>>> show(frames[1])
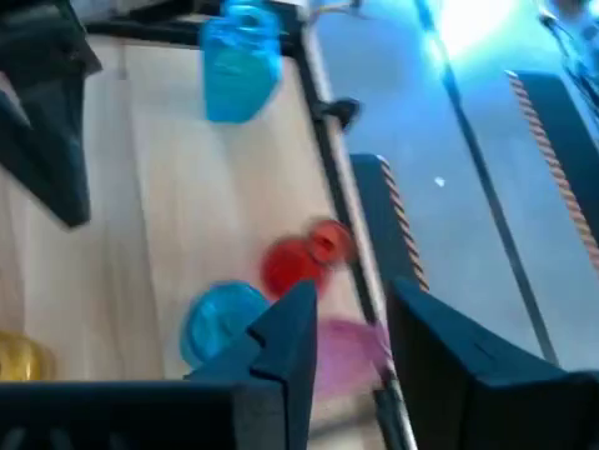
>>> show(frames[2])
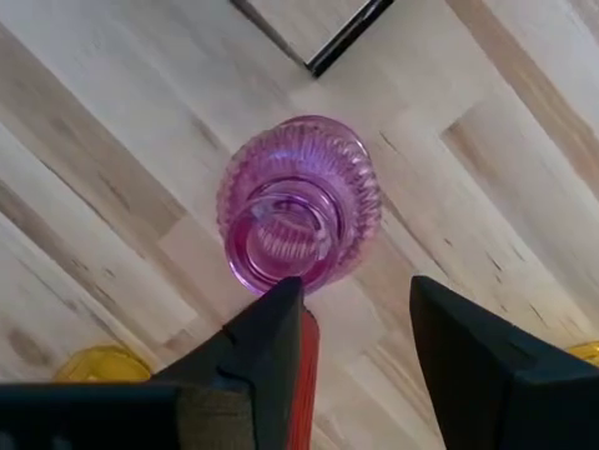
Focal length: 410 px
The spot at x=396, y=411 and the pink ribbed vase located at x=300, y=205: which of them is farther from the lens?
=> The spot at x=396, y=411.
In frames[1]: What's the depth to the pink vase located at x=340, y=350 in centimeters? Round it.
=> Approximately 31 cm.
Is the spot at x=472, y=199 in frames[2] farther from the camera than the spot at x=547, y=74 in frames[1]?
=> No.
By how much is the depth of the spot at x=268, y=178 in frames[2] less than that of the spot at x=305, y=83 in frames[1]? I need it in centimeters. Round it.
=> 39 cm.
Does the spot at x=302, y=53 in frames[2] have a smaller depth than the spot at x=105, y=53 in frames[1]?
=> Yes.
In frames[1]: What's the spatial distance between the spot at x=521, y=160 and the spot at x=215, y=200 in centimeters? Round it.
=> Approximately 203 cm.
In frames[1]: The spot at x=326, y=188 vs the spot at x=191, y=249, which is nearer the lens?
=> The spot at x=191, y=249.
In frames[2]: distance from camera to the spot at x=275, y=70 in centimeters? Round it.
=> Approximately 21 cm.
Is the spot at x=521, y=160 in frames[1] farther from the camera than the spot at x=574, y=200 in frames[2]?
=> Yes.
